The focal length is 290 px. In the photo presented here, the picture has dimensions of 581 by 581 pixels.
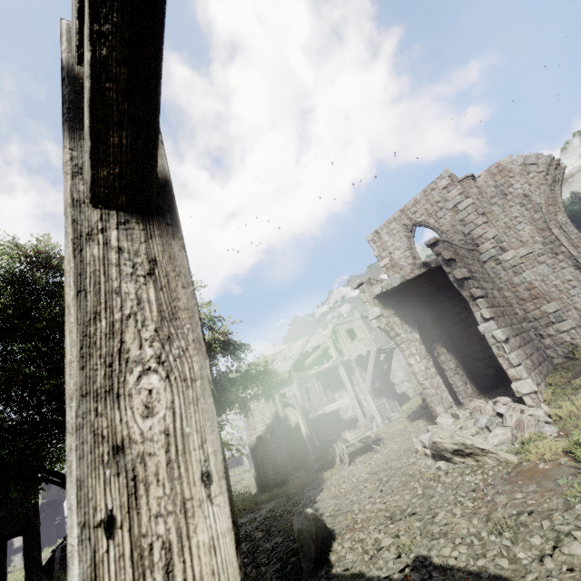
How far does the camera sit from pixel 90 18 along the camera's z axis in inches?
25.1

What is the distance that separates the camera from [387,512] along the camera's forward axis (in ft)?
23.8

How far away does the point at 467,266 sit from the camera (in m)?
12.4

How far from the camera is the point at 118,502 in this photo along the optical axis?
502mm

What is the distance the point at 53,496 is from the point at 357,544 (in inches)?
2116

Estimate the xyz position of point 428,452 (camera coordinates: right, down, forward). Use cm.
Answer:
(426, 502, 900)

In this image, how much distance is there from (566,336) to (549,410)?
6521mm

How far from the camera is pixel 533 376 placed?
9719 millimetres

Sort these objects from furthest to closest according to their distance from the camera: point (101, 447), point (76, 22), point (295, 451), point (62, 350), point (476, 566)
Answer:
point (295, 451) → point (62, 350) → point (476, 566) → point (76, 22) → point (101, 447)

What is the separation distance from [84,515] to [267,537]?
11.9 metres

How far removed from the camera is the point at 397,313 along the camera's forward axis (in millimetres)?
13133

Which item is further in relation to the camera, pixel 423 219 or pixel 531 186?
pixel 423 219

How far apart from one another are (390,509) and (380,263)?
13896mm

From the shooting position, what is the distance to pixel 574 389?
29.2ft

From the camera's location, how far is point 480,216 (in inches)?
577

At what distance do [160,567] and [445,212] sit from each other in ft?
60.2

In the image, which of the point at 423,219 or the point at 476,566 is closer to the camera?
the point at 476,566

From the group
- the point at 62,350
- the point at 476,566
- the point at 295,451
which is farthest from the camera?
the point at 295,451

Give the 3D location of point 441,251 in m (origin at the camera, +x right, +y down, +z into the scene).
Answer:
(5.98, -1.53, 11.48)

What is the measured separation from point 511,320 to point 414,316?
377 centimetres

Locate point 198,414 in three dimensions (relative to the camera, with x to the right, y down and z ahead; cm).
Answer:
(-20, 27, 64)

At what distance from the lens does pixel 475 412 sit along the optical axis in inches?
371

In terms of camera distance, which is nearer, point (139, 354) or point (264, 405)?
point (139, 354)
